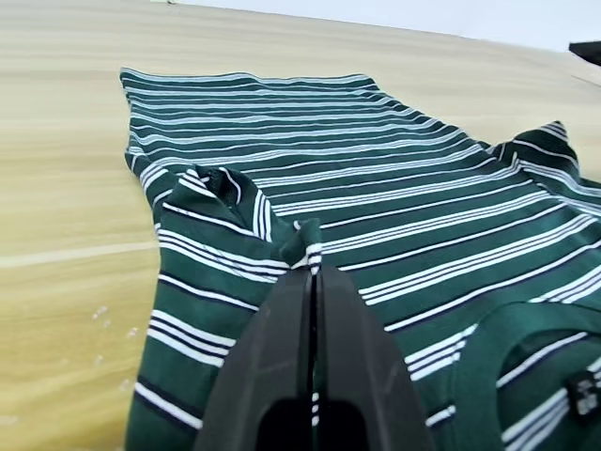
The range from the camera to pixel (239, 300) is 114 mm.
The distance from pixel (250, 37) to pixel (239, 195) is 430 mm.
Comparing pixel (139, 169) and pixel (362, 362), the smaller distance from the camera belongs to pixel (362, 362).
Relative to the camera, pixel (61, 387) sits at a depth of 98 mm.
